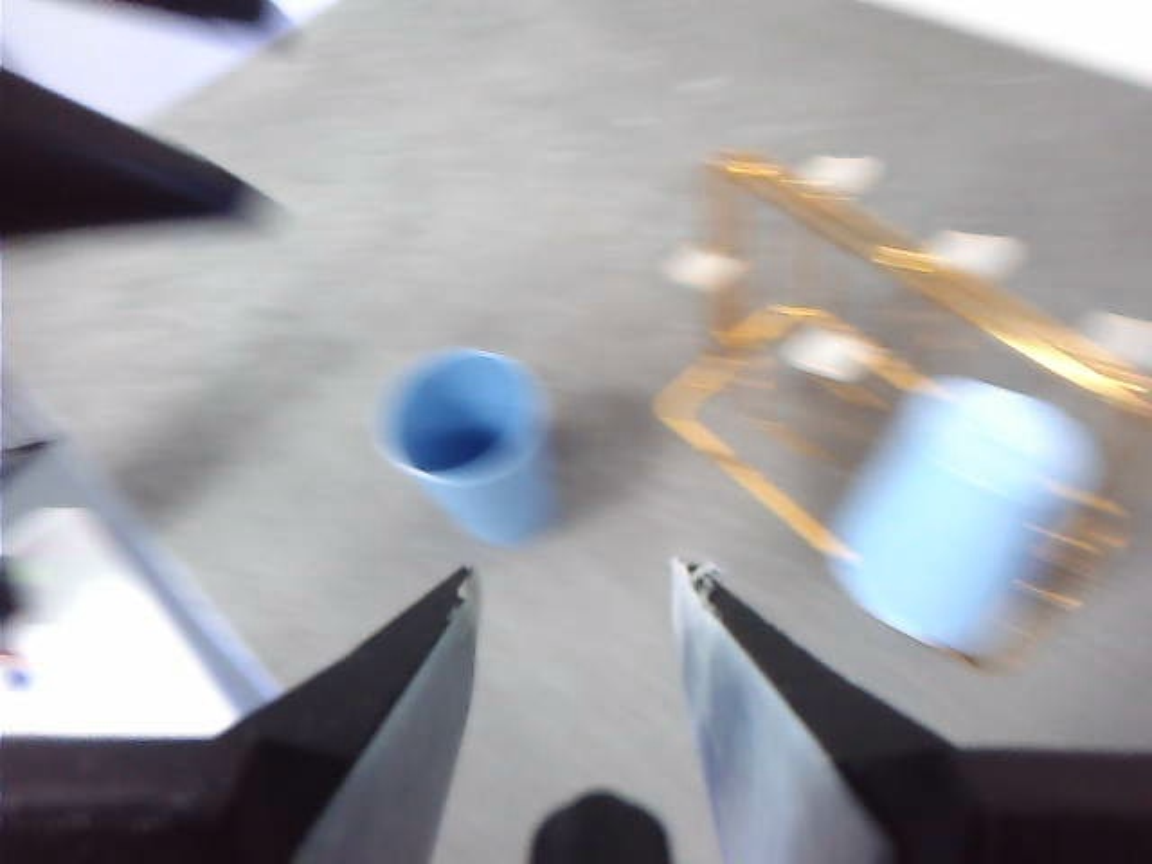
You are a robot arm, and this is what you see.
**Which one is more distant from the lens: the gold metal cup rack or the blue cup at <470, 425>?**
gold metal cup rack

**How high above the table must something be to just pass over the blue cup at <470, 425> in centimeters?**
10.6

